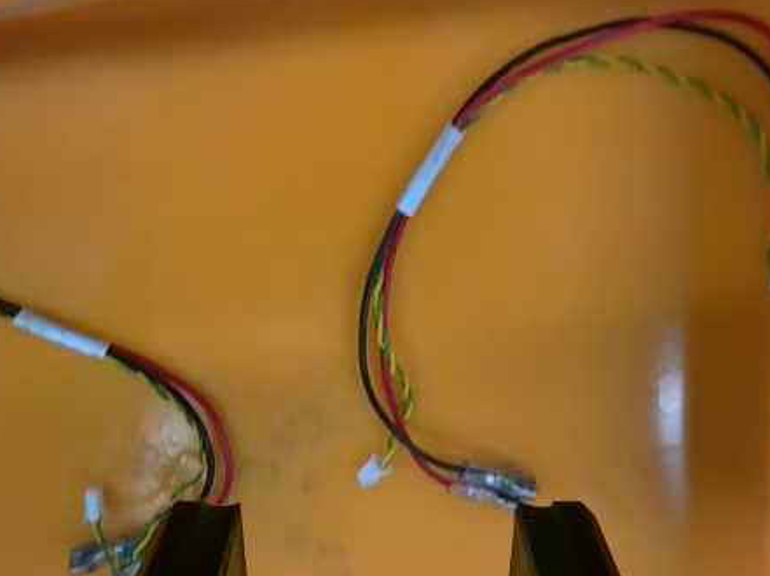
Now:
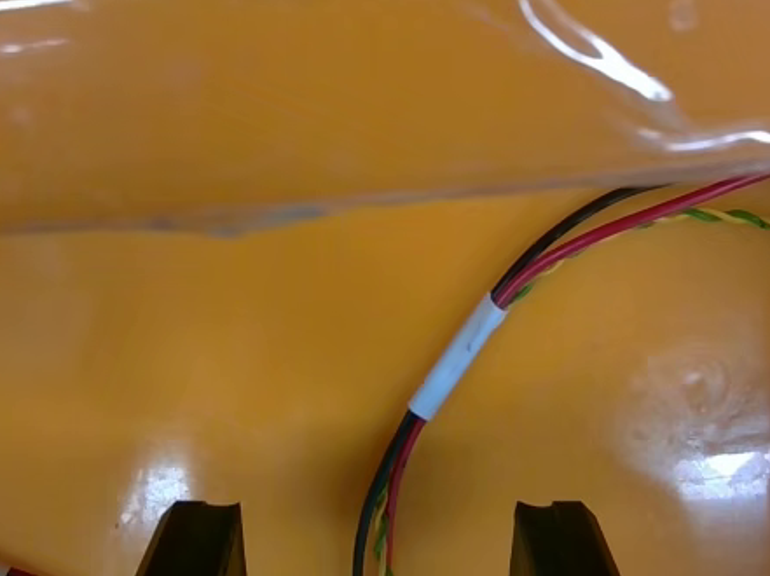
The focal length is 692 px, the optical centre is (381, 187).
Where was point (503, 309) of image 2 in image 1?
[461, 131]
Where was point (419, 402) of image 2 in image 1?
[404, 202]
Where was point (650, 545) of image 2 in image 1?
[575, 314]
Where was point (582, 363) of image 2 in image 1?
[519, 172]
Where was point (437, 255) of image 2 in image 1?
[413, 91]
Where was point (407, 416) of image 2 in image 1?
[396, 214]
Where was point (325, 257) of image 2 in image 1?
[335, 94]
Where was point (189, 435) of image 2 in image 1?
[239, 233]
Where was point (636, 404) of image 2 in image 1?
[559, 203]
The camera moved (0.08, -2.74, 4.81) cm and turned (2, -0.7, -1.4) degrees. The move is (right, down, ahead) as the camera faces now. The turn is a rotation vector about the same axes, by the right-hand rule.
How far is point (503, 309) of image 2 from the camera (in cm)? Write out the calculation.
Same point in image 1: (461, 131)
Lens distortion: small
With the camera's turn undone = (461, 131) rotated by (-2, 0.7, 1.4) degrees = (470, 157)
Disparity in y = 157 - 309 = -152 px
Pixels from centre = 157 - 187 = -30 px
Depth = (focal length · move down - pixels from centre · move ahead) / disparity = (692 · (-2.74) - (-30) · 4.81) / (-152) = (-1896.08 - (-144.3)) / (-152) = -1751.78 / (-152) = 11.5 cm
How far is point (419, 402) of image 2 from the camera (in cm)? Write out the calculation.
Same point in image 1: (404, 202)
Lens distortion: small
With the camera's turn undone = (404, 202) rotated by (-2, 0.7, 1.4) degrees = (412, 227)
Disparity in y = 227 - 402 = -175 px
Pixels from centre = 227 - 187 = 40 px
Depth = (focal length · move down - pixels from centre · move ahead) / disparity = (692 · (-2.74) - 40 · 4.81) / (-175) = (-1896.08 - 192.4) / (-175) = -2088.48 / (-175) = 11.9 cm
